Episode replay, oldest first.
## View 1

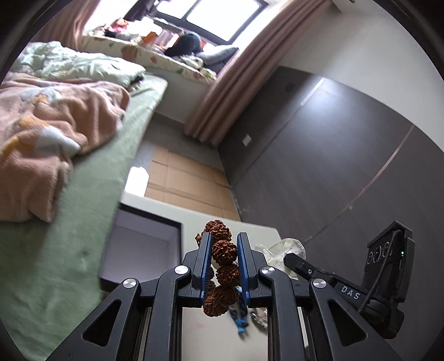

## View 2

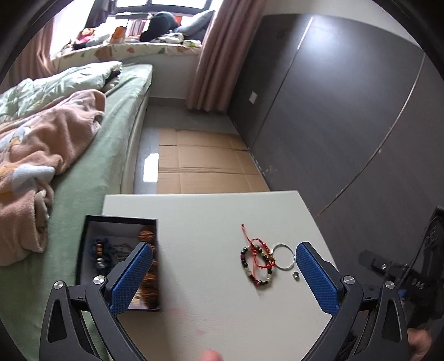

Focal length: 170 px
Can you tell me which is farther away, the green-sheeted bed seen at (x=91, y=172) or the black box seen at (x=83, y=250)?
green-sheeted bed
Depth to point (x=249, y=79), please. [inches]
49.4
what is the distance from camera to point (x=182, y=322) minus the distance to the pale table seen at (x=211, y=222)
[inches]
-4.8
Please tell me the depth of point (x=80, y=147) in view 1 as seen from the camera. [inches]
9.7
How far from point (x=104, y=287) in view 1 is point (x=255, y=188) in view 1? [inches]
44.3
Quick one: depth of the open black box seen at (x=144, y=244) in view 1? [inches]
9.8
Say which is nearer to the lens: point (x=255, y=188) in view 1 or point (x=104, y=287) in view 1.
point (x=104, y=287) in view 1
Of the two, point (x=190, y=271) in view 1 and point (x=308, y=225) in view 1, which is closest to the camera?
point (x=190, y=271) in view 1
